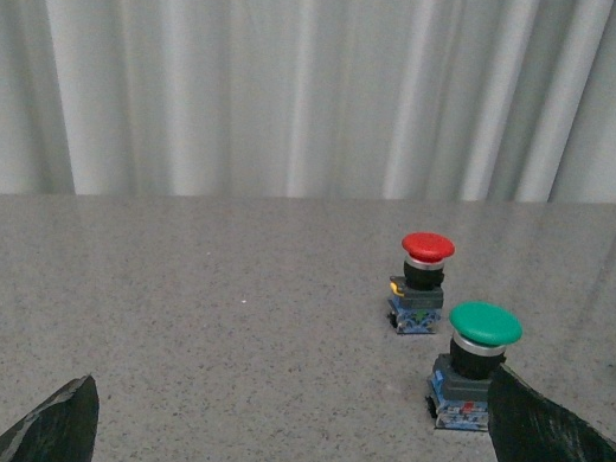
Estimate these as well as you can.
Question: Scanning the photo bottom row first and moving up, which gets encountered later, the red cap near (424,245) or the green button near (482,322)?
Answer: the red cap

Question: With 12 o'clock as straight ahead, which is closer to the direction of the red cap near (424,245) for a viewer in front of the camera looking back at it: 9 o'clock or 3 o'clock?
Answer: 9 o'clock

